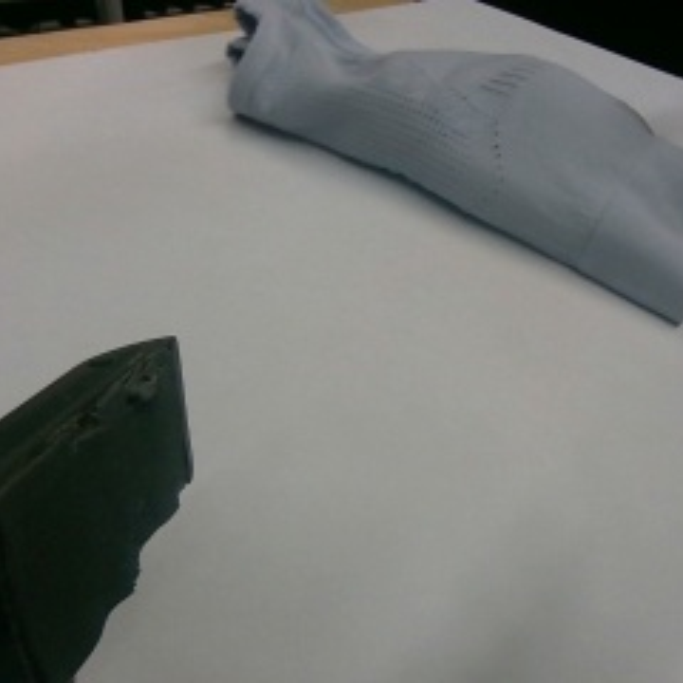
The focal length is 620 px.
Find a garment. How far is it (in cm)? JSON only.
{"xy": [513, 157], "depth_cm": 29.6}
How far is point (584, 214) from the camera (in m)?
0.285
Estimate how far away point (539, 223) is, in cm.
29.1
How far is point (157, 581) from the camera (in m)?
0.157
